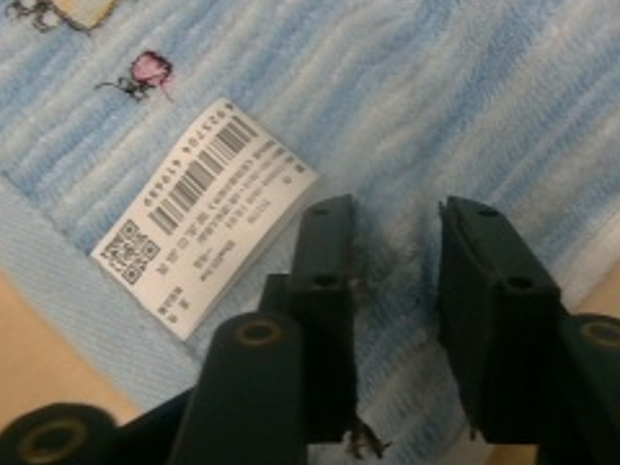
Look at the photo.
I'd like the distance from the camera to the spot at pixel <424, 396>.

It's about 9.3 centimetres away.

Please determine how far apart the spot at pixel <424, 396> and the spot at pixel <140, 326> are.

Around 4.9 centimetres, point to point.

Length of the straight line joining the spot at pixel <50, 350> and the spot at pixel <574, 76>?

Roughly 10.7 centimetres.

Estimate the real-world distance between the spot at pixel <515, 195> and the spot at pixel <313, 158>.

3.7 centimetres or so.

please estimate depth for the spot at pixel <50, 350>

It's about 9.9 centimetres away.

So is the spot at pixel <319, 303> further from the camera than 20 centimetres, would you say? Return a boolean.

false

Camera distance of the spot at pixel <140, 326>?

It's about 9.8 centimetres away.

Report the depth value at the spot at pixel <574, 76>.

Around 10.2 centimetres.

